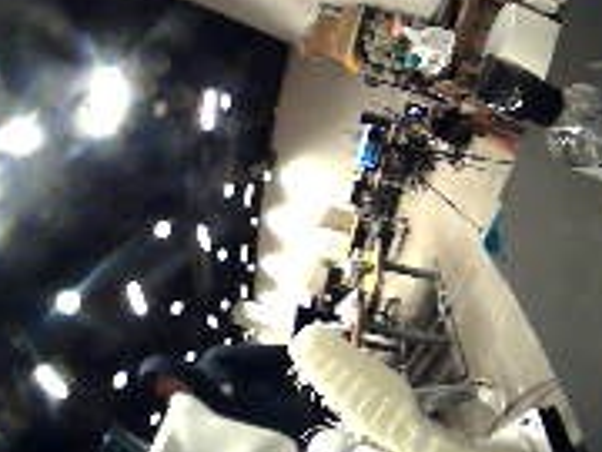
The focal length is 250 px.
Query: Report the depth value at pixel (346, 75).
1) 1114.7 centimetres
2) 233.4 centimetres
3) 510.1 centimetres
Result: 3
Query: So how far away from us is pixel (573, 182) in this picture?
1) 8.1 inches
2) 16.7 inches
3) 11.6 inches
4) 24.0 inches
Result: 1
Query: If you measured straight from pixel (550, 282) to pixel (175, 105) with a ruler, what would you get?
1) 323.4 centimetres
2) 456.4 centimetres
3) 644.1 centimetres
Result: 2
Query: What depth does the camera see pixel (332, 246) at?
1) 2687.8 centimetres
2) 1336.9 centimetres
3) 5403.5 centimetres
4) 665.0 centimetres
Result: 4
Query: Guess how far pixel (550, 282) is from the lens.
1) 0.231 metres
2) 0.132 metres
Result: 1
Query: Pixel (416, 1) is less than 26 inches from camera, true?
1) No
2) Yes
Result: 1
